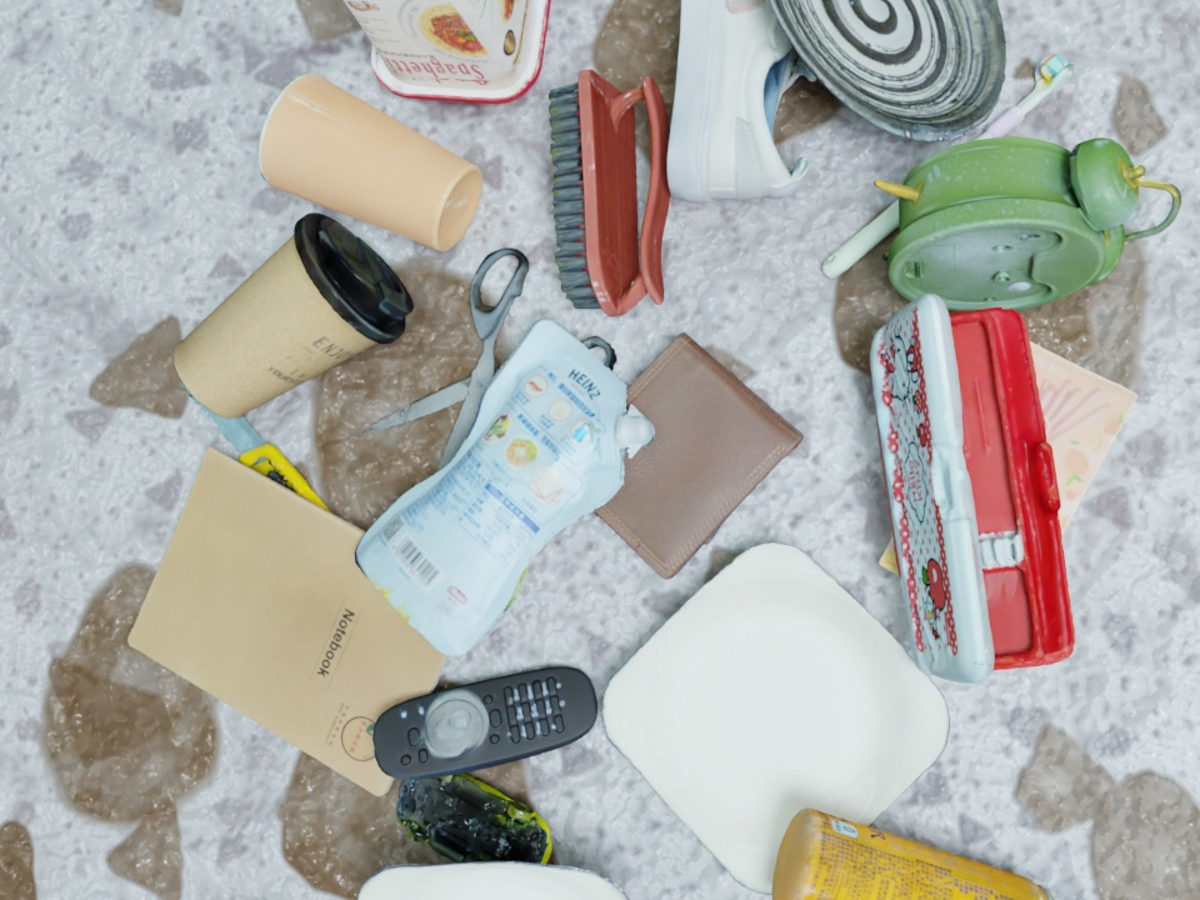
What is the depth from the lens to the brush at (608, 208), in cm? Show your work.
Edge pixels: (606, 80), (611, 316)
Real size parallel to the image plane ≈ 14.5 cm
Apparent size = √((611 - 606)² + (316 - 80)²) = 236 px
Focal length ≈ 1150 px
Depth = focal length × real size / apparent size = 1150 × 14.5 / 236 = 70.7 cm
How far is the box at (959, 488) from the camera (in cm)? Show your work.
Edge pixels: (930, 294), (984, 679)
Real size parallel to the image plane ≈ 20.6 cm
Apparent size = √((984 - 930)² + (679 - 294)²) = 389 px
Depth = focal length × real size / apparent size = 1150 × 20.6 / 389 = 60.9 cm
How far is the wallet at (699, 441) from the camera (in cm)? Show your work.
Edge pixels: (743, 383), (609, 527)
Real size parallel to the image plane ≈ 12.0 cm
Apparent size = √((743 - 609)² + (527 - 383)²) = 197 px
Depth = focal length × real size / apparent size = 1150 × 12.0 / 197 = 70.1 cm
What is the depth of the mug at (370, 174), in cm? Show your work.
Edge pixels: (267, 116), (466, 230)
Real size parallel to the image plane ≈ 14.7 cm
Apparent size = √((466 - 267)² + (230 - 116)²) = 229 px
Depth = focal length × real size / apparent size = 1150 × 14.7 / 229 = 73.8 cm
